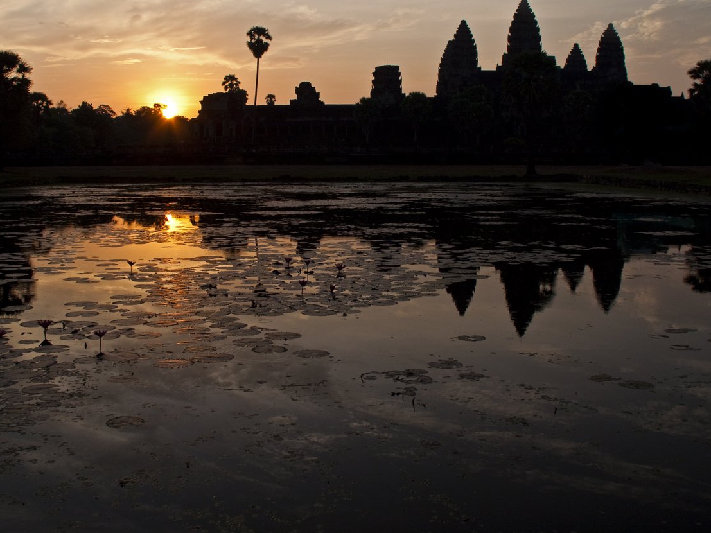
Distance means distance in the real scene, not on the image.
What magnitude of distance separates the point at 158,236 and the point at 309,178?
2855cm

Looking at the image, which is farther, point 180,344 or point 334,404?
point 180,344

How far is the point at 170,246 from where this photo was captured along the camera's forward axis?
1298 cm

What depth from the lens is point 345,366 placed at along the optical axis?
5865mm

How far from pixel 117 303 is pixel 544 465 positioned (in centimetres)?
552

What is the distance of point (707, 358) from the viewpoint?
6.18 meters

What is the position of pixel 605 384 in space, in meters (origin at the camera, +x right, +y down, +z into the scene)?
(1.85, 0.87, 5.51)

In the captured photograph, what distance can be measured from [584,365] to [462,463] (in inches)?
89.1

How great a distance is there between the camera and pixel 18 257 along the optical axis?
38.2 feet

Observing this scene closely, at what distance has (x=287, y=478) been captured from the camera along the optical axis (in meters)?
3.94

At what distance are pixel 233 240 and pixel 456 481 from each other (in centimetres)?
1041

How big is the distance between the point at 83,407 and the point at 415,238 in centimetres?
972

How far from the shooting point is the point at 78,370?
570 centimetres

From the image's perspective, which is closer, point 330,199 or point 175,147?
point 330,199

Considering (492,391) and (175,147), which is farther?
(175,147)

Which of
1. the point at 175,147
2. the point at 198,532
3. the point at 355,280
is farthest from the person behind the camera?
the point at 175,147

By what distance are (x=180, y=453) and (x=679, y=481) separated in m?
2.72

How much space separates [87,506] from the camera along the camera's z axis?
3.65 metres

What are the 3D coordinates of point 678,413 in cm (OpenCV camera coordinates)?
(212, 96, 490)

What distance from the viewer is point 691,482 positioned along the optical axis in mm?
3905

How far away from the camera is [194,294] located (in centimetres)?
864

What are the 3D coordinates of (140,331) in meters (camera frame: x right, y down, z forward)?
(-2.03, 0.61, 6.93)

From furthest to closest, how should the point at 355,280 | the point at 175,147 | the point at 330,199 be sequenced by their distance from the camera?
the point at 175,147, the point at 330,199, the point at 355,280
